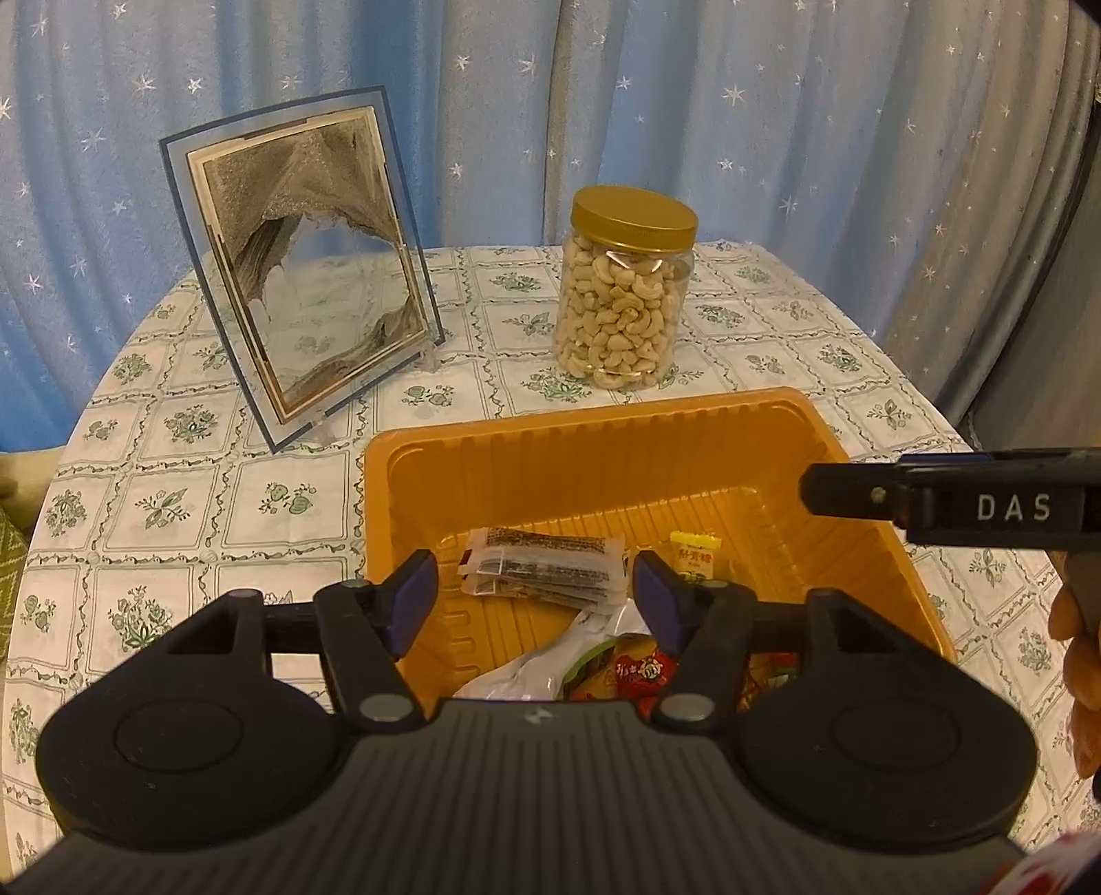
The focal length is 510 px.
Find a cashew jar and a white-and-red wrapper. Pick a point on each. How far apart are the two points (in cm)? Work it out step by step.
Cashew jar: at (623, 289), depth ≈ 34.4 cm
White-and-red wrapper: at (645, 674), depth ≈ 22.1 cm
Difference across the image ≈ 21.5 cm
Depth difference = 34.4 - 22.1 = 12.3 cm
Straight-line distance = sqrt(difference across the image^2 + depth difference^2) = sqrt(21.5^2 + 12.3^2) = 24.8 cm
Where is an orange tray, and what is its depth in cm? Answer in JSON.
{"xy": [695, 440], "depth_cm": 29.7}
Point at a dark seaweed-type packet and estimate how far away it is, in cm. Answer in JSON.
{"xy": [543, 568], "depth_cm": 25.6}
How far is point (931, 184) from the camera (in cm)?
59.1
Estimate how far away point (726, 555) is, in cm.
29.4
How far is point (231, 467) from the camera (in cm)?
31.2
